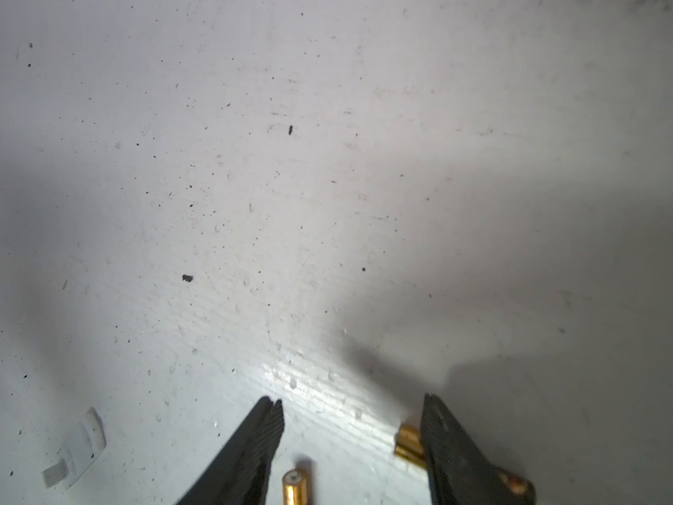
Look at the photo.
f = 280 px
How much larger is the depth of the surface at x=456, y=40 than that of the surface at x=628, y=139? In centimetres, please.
2.0 cm
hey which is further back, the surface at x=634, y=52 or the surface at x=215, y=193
the surface at x=215, y=193
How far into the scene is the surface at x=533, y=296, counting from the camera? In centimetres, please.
8.9 cm
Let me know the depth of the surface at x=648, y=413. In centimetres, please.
7.7 cm
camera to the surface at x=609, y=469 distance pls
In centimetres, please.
8.1 cm
